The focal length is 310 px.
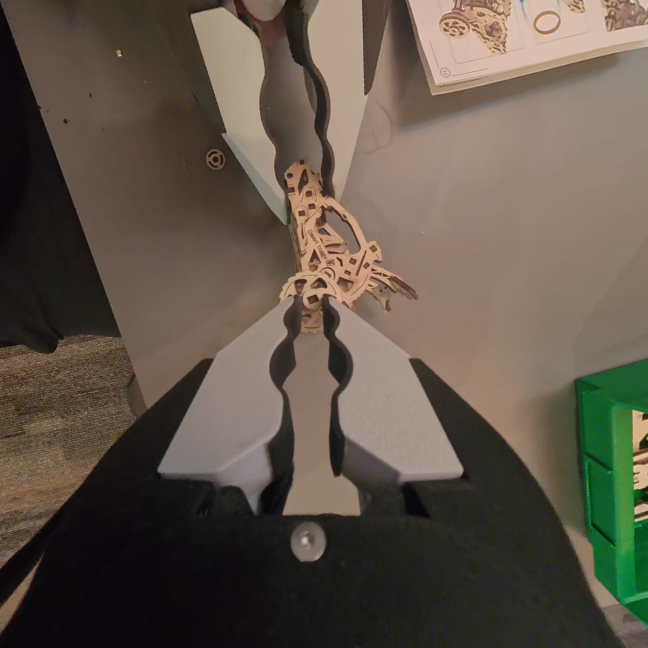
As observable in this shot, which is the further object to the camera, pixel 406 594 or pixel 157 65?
pixel 157 65

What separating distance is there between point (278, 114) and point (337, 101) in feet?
0.26

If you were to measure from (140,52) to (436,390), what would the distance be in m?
0.27

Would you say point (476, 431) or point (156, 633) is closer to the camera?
point (156, 633)

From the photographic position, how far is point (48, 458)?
0.93 meters

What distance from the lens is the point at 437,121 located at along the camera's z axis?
22.4 centimetres

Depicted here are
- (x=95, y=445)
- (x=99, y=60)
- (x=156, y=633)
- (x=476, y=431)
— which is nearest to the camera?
(x=156, y=633)

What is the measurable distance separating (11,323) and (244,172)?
0.24 meters

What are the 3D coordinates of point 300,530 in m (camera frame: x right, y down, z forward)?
(-0.004, 0.035, 0.050)

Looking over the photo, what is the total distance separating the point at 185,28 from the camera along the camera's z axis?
0.12 metres

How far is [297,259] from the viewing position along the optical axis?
195mm

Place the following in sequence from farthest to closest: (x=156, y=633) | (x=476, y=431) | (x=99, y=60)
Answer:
(x=99, y=60) > (x=476, y=431) > (x=156, y=633)

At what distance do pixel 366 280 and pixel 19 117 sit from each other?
0.827ft

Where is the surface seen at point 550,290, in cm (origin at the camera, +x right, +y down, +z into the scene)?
(18.6, -2.7, 26.1)

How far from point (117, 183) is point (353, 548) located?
0.26 metres

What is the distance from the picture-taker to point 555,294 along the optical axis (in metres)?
0.26

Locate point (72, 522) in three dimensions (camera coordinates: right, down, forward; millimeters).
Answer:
(-45, 36, 52)

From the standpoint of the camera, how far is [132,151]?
206 mm

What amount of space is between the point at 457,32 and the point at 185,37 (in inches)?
6.55

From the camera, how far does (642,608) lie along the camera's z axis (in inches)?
10.53

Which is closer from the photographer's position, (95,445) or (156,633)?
(156,633)

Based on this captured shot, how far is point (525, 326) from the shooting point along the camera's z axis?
0.871 feet

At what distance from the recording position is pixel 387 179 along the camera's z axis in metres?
0.23
